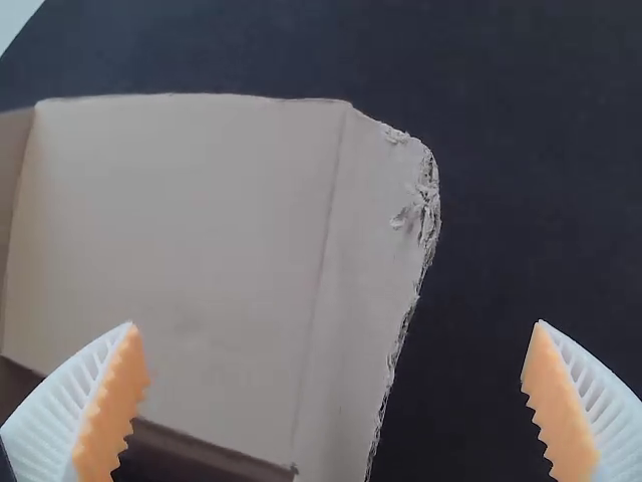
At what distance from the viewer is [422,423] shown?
0.849 feet

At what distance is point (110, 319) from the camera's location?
0.667 ft

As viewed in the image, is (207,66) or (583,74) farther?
(207,66)

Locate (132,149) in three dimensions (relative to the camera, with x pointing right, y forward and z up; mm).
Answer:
(-79, 207, 42)

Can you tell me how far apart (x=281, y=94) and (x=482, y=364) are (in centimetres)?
23.9

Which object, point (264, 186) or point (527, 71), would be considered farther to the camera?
point (527, 71)

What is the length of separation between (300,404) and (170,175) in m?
0.097

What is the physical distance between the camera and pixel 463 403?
0.850 feet

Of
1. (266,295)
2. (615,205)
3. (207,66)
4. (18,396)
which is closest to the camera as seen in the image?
(266,295)

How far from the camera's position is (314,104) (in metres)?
0.187

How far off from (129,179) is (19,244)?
2.89 inches

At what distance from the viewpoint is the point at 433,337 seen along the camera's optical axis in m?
0.279

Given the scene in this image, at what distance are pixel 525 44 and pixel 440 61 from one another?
71 millimetres

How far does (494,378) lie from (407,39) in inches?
10.37

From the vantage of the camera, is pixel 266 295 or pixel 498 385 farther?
pixel 498 385

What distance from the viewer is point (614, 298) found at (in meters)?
0.265

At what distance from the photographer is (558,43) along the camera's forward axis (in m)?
0.364

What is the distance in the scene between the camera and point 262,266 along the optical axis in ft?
0.613

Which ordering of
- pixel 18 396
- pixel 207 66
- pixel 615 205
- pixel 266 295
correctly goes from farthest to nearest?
pixel 207 66 → pixel 615 205 → pixel 18 396 → pixel 266 295

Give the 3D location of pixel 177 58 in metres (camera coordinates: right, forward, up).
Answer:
(-0.133, 0.443, 0.171)

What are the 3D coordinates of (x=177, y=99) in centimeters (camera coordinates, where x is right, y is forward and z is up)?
(-5.9, 20.3, 6.0)

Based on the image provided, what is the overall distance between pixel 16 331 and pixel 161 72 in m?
0.292

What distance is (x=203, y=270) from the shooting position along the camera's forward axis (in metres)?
0.193
